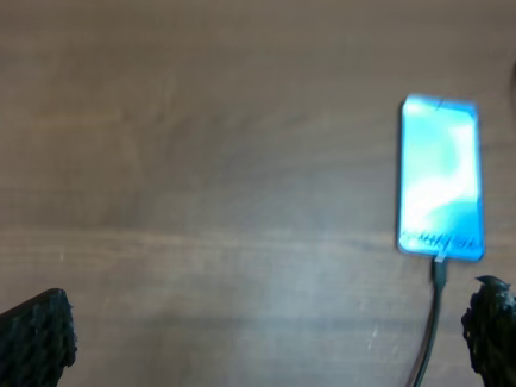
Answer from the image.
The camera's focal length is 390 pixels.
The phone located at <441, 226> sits 34.5 cm from the camera.
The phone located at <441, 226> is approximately 7.7 cm in width.
